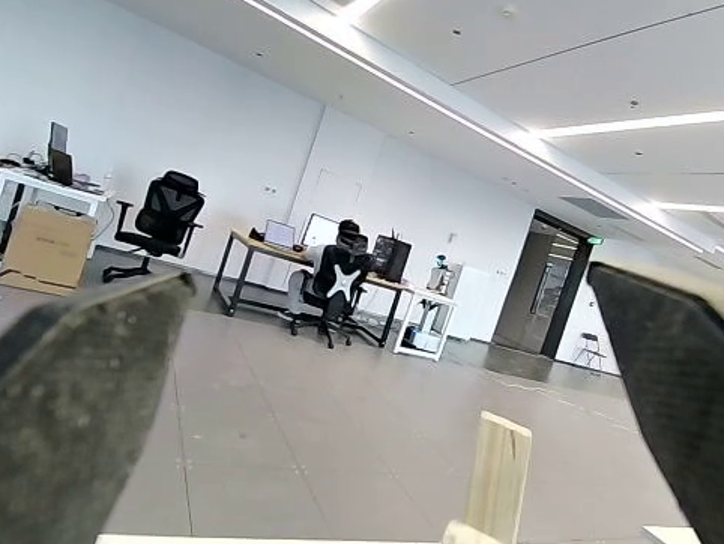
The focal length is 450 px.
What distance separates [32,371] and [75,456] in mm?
14

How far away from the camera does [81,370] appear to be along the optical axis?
6.2 centimetres

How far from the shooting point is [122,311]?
69mm

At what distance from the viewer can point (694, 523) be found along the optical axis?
6.4 centimetres

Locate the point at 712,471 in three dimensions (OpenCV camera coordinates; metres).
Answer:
(0.046, 0.026, 0.060)

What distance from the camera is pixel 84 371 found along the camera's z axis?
62 millimetres

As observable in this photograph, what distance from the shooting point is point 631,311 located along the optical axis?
7.9 cm

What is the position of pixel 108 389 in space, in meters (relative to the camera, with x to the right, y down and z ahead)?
(-0.036, 0.017, 0.067)

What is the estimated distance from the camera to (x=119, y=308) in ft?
0.23

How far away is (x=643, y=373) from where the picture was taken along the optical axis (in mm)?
75

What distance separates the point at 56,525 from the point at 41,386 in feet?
0.06

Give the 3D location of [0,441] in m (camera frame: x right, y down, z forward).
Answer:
(-0.039, 0.018, 0.051)

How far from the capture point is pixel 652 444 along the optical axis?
0.244 feet

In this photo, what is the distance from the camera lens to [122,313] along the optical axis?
6.9cm
